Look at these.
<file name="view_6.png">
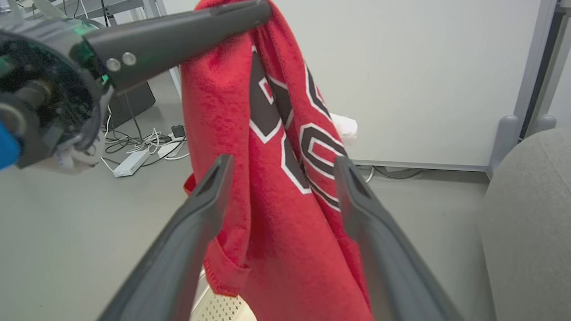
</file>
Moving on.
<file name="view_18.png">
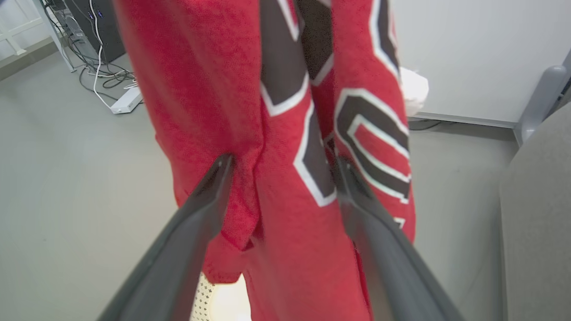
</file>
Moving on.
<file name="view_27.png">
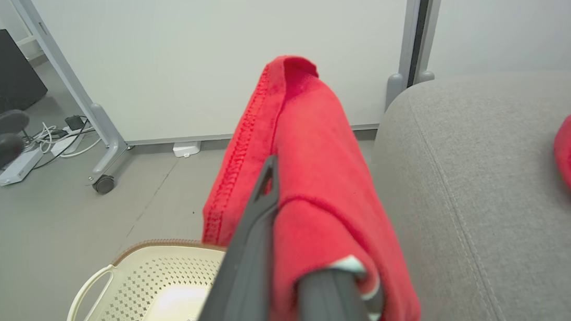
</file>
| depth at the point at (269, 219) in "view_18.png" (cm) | 10.4 |
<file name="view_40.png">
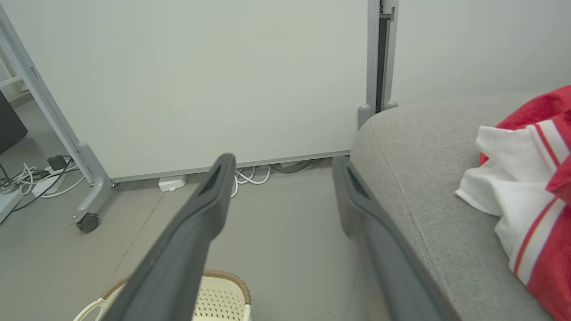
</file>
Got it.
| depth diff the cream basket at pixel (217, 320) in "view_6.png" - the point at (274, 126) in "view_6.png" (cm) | 39.2 |
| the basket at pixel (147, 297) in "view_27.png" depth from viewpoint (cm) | 52.5 |
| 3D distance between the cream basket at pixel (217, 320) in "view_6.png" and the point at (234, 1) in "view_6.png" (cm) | 58.2 |
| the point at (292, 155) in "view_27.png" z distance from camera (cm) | 8.2 |
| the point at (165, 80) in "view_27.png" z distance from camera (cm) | 74.5 |
